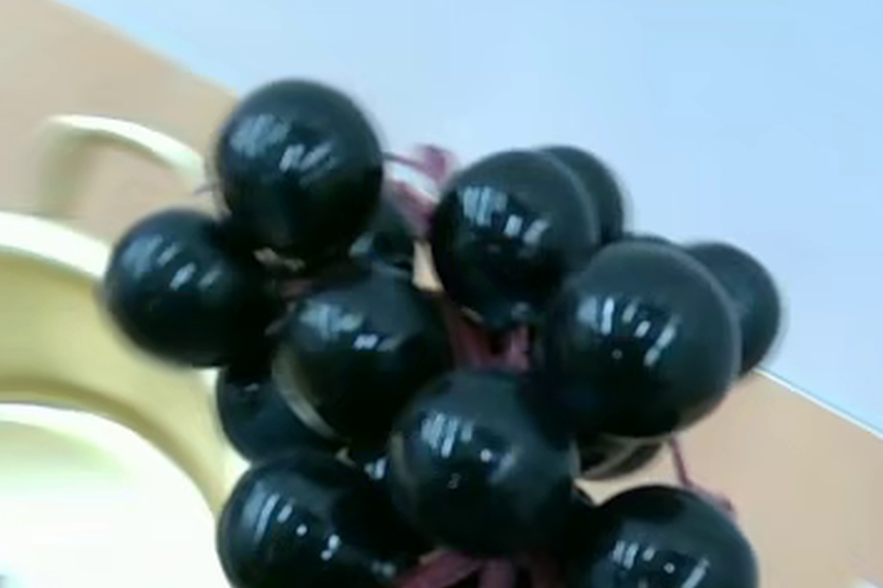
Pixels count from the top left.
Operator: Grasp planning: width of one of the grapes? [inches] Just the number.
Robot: 0.8
